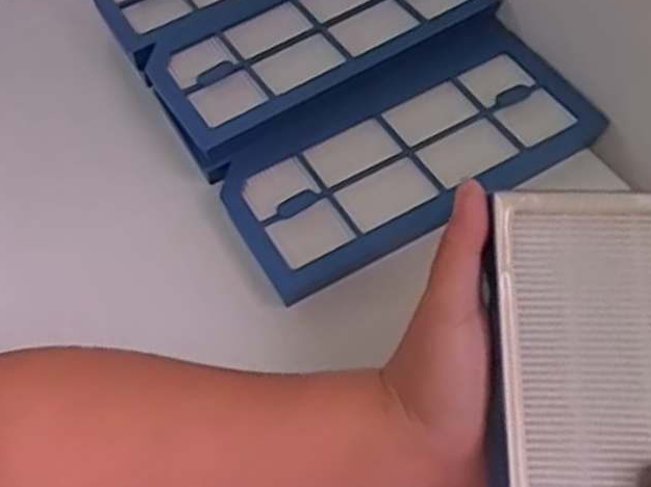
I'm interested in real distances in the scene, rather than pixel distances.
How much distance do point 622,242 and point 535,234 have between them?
32mm

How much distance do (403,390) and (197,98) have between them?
22.0cm

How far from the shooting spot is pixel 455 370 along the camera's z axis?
301 millimetres

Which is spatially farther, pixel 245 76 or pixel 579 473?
pixel 245 76

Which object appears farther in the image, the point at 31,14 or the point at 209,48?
the point at 31,14

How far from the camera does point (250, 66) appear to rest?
17.59 inches

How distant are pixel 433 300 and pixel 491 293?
2.1cm

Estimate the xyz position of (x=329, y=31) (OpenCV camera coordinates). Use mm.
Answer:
(3, -127, 464)

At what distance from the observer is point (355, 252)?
0.406 metres

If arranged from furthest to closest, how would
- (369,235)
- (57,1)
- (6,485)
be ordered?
1. (57,1)
2. (369,235)
3. (6,485)

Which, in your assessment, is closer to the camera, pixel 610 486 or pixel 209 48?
pixel 610 486

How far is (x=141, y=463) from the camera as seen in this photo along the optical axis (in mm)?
305

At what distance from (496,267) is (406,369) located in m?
0.051

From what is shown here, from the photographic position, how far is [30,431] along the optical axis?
300mm

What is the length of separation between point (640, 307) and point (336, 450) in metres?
0.125

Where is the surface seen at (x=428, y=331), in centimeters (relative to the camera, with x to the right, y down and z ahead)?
(3.8, 3.2, 30.6)

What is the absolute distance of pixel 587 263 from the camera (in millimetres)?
310

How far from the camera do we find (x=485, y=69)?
47.3cm

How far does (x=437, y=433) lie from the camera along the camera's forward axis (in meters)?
0.303

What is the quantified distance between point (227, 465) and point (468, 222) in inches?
5.13

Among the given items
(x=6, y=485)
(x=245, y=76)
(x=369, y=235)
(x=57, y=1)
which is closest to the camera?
(x=6, y=485)

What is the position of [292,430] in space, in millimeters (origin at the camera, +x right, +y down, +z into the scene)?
(-13, 70, 307)

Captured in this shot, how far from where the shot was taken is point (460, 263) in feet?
0.997
